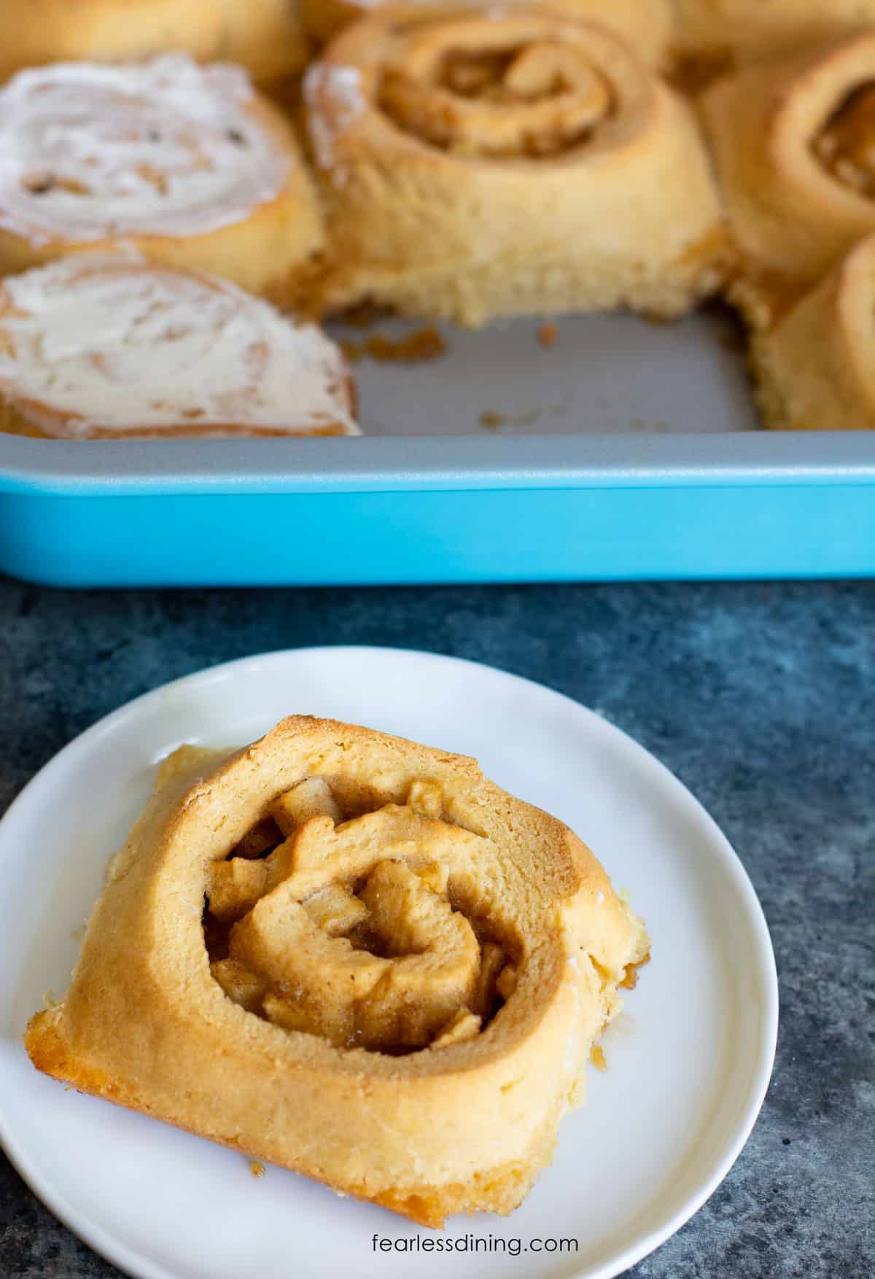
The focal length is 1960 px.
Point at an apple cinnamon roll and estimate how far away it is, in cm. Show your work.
Position in the image: (348, 967)
Edges: (92, 926), (614, 1008)
Size in pixels = √((614 − 92)² + (1008 − 926)²) = 528 px
True size ≈ 8.3 cm
Depth = focal length × true size / size in pixels = 1960 × 8.3 / 528 = 30.8 cm
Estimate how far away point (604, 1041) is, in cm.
32.2
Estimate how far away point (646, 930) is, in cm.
33.4
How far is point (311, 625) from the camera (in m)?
0.40
